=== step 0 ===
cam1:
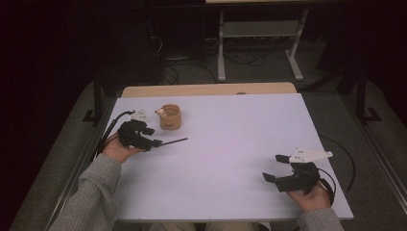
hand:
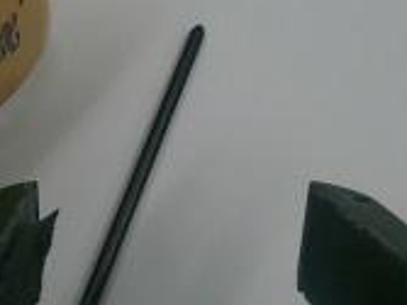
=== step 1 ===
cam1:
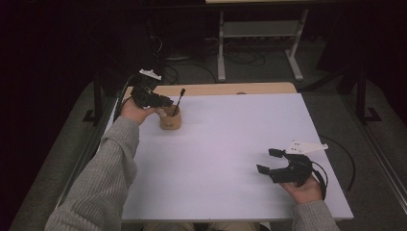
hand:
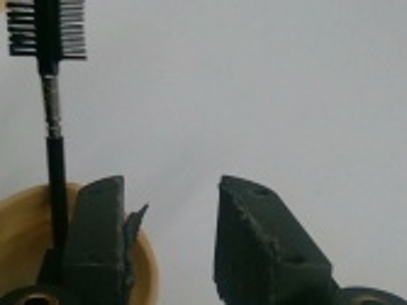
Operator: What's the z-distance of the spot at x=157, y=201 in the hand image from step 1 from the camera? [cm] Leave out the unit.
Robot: 26.7
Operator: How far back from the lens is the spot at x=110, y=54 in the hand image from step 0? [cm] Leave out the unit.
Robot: 20.6
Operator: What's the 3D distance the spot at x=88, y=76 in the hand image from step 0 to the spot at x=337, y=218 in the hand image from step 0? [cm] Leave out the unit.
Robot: 13.3
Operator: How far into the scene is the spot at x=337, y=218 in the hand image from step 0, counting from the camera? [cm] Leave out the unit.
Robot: 9.2
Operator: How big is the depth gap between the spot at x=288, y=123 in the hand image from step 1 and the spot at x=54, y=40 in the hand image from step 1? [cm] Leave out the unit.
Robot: 15.3
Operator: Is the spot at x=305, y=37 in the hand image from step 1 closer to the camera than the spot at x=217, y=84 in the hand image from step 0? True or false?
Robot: false
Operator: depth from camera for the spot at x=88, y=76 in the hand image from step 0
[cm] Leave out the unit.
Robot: 20.1
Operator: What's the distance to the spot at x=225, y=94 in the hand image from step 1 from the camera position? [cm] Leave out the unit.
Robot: 30.8
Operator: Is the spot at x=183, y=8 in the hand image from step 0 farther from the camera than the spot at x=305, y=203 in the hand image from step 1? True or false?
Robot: false
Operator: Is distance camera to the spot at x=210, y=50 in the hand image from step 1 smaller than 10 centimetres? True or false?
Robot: false
